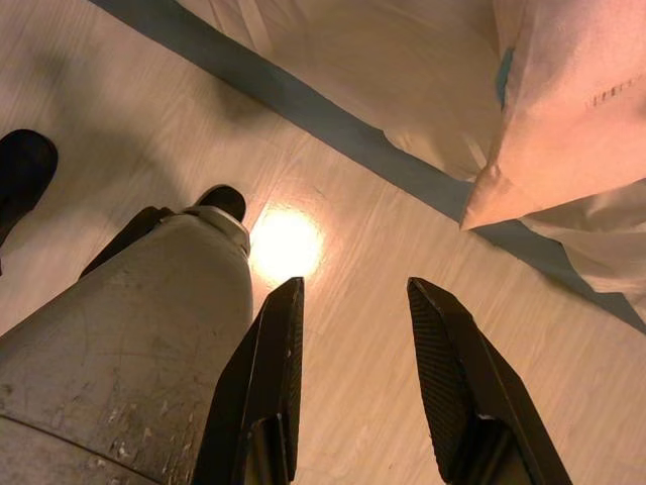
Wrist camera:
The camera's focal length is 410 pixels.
Point <261, 452> vs point <491, 250>: is the first one nearer the camera? Return a boolean.
true
Which one's nearer, point <101, 85> or the pale wood floor @ <354, 263>?
point <101, 85>
Tell me which of point <271, 432> and point <422, 260> is more distant from the lens.
point <422, 260>
When you look at this picture and think about how far things are from the camera, which would you say is nearer, point <1, 144> or point <539, 304>?
point <1, 144>
